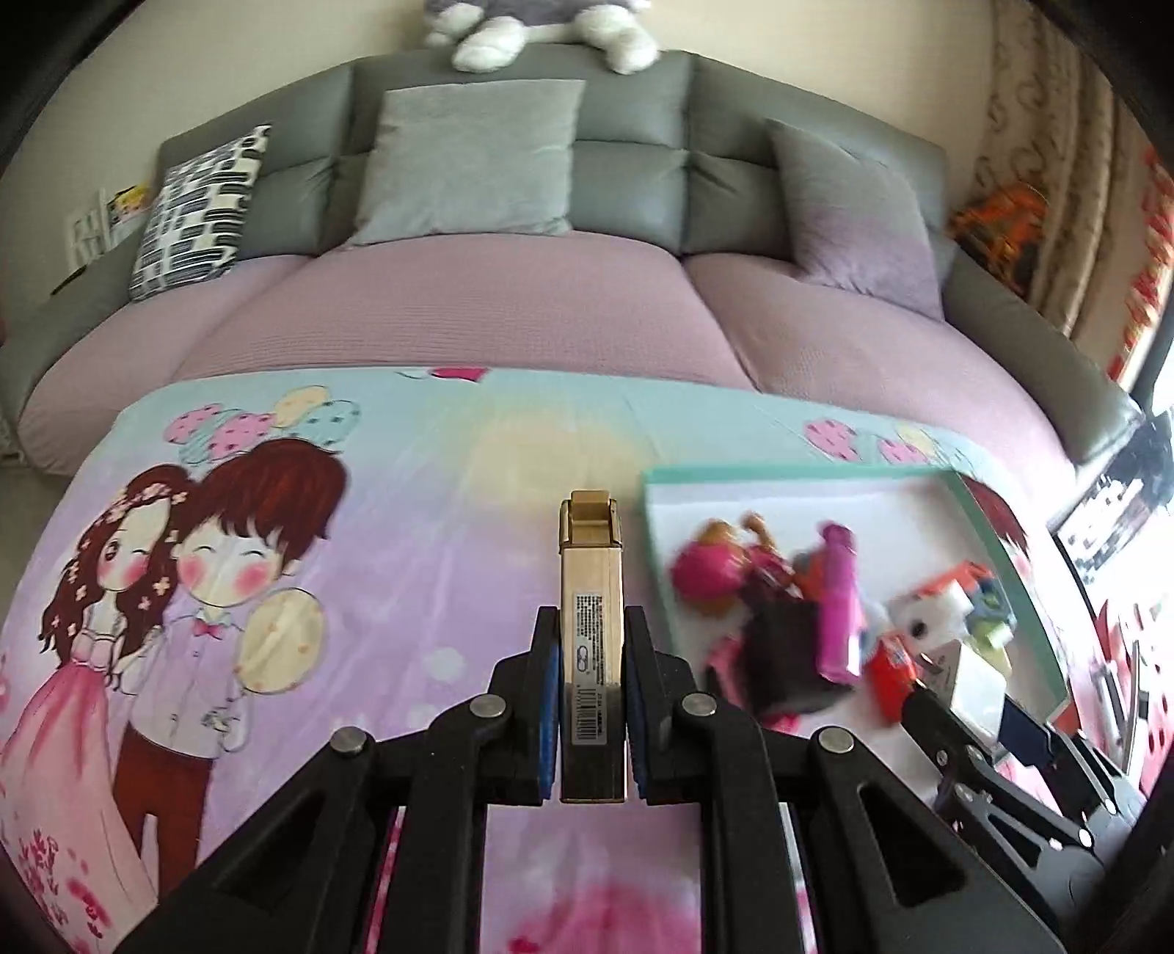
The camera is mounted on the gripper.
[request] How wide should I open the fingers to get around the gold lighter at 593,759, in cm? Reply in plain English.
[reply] Just about 1.5 centimetres.
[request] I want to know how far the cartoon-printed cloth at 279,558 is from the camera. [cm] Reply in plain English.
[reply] Maybe 23.0 centimetres.
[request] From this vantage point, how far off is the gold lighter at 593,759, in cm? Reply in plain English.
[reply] Somewhere near 9.4 centimetres.
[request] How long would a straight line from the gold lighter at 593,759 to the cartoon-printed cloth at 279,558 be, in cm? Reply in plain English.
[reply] ~23.4 centimetres
